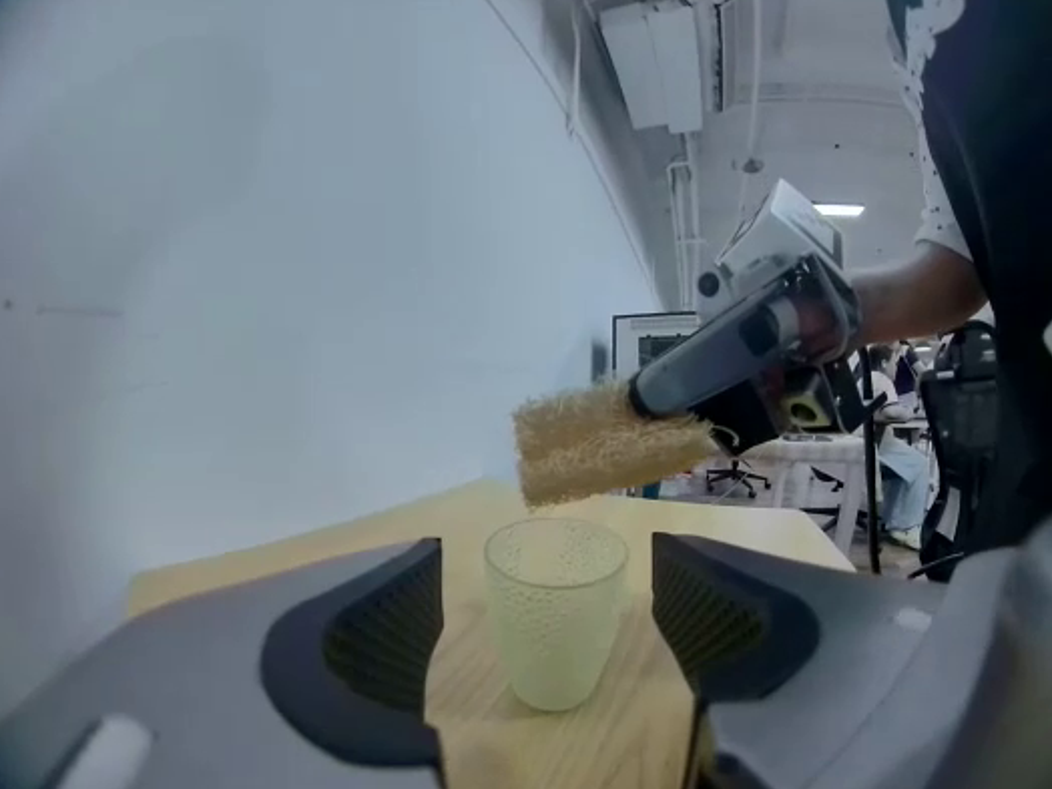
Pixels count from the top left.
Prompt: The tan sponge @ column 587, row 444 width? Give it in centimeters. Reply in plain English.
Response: The tan sponge @ column 587, row 444 has a width of 5.0 centimeters.

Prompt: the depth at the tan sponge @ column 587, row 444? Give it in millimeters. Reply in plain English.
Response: In this image, the depth of the tan sponge @ column 587, row 444 is roughly 134 millimeters.

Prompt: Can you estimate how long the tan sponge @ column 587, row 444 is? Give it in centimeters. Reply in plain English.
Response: The real-world length of the tan sponge @ column 587, row 444 comes to approximately 8.5 centimeters.

